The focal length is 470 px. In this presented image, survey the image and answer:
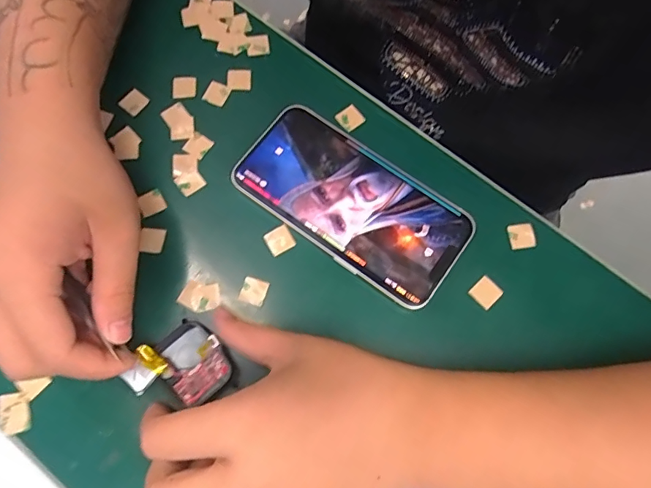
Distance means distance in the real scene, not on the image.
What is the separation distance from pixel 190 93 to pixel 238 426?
22.5 cm

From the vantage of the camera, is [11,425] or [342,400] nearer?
[342,400]

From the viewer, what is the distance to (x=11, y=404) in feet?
0.86

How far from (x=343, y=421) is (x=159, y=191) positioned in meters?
0.18

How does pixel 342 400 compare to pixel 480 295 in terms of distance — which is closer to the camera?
pixel 342 400

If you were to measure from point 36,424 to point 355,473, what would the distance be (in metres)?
0.18

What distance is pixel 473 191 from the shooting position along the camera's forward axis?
30.9 cm

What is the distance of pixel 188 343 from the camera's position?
271 millimetres

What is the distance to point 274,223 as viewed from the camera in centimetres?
29.3

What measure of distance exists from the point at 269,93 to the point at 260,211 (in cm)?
8.6

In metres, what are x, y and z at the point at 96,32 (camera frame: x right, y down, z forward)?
(-0.133, -0.123, 0.271)

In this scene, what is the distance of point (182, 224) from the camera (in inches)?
11.57

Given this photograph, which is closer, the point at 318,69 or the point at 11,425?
the point at 11,425

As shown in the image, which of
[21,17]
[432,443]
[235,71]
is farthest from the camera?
[235,71]

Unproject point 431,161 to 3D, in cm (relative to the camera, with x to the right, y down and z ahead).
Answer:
(7.2, -5.6, 31.6)

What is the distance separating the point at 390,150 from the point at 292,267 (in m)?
0.10

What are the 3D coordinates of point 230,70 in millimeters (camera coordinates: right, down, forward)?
(-66, -121, 324)

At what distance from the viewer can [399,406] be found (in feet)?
0.69

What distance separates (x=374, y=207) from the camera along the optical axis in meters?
0.29

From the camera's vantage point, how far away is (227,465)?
0.20m

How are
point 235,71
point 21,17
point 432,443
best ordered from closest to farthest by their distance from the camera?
point 432,443 → point 21,17 → point 235,71

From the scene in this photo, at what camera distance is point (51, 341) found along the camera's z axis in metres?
0.21

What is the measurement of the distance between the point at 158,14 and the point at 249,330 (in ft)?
0.78
